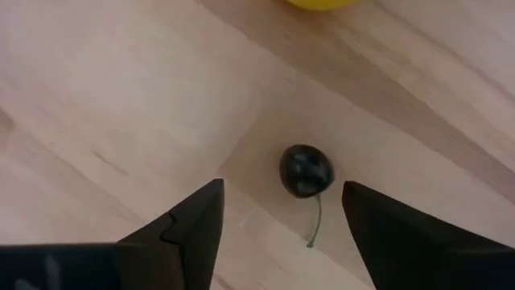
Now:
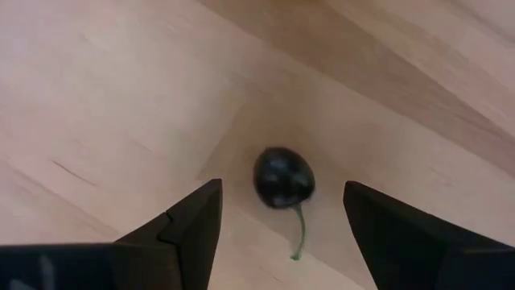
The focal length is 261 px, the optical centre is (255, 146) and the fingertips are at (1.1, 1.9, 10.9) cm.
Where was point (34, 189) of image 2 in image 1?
[70, 175]
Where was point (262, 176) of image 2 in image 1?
[288, 167]
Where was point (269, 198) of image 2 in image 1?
[294, 188]
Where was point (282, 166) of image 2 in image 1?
[303, 160]
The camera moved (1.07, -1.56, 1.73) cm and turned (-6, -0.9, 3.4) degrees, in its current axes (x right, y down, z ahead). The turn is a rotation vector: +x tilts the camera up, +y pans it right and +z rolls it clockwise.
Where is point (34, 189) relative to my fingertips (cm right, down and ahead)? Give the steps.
Same point in image 1: (70, 175)
Lens distortion: small
With the camera's turn undone = (70, 175) rotated by (6, 0.9, -3.4) degrees = (79, 158)
Parallax in x = 79 - 34 = 45 px
Pixels from centre = 79 - 255 = -176 px
Depth = (focal length * move right - pixels from centre * move ahead) / parallax = (261 * 1.07 - (-176) * 1.73) / 45 = (279.27 - (-304.48)) / 45 = 583.75 / 45 = 13.0 cm
Right of the camera = (x - centre x) * depth / focal length = (34 - 255) * 13.0 / 261 = -11.0 cm
Down from the camera = (y - centre y) * depth / focal length = (189 - 146) * 13.0 / 261 = 2.1 cm
From the fingertips = (right, down, depth) - fingertips = (-11.0, 2.1, 13.0) - (1.1, 1.9, 10.9) = (-12.1, 0.2, 2.1) cm
Would the fingertips close on that exact spot? no
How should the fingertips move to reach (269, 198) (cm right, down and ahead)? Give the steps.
Same point in image 1: (294, 188)
Lens distortion: small
With the camera's turn undone = (294, 188) rotated by (6, 0.9, -3.4) degrees = (299, 158)
Parallax in y = 158 - 198 = -40 px
Pixels from centre = 158 - 146 = 12 px
Depth = (focal length * move down - pixels from centre * move ahead) / parallax = (261 * (-1.56) - 12 * 1.73) / (-40) = (-407.16 - 20.76) / (-40) = -427.92 / (-40) = 10.7 cm
Right of the camera = (x - centre x) * depth / focal length = (269 - 255) * 10.7 / 261 = 0.6 cm
Down from the camera = (y - centre y) * depth / focal length = (198 - 146) * 10.7 / 261 = 2.1 cm
From the fingertips = (right, down, depth) - fingertips = (0.6, 2.1, 10.7) - (1.1, 1.9, 10.9) = (-0.5, 0.2, -0.2) cm
Would the fingertips close on that exact spot? yes
